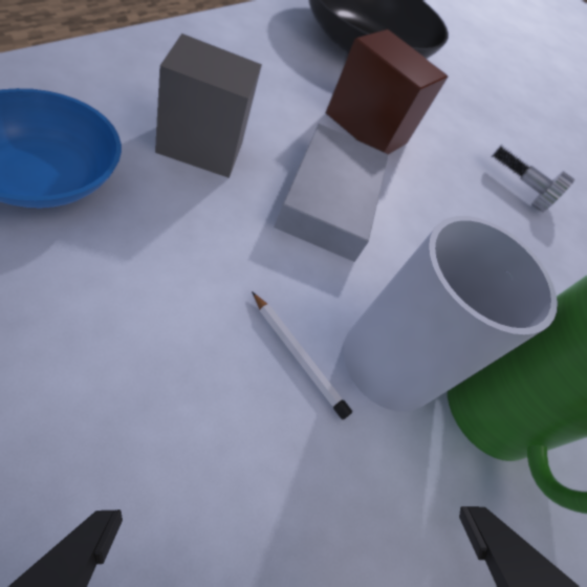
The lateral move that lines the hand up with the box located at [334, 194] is 3.2 centimetres to the right.
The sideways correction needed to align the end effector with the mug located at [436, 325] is 6.5 centimetres to the right.
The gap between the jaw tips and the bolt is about 39.7 centimetres.
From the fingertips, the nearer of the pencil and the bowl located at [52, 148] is the pencil.
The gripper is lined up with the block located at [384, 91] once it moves 7.7 centimetres to the right and 15.0 centimetres up.
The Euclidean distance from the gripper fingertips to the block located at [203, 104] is 24.3 centimetres.
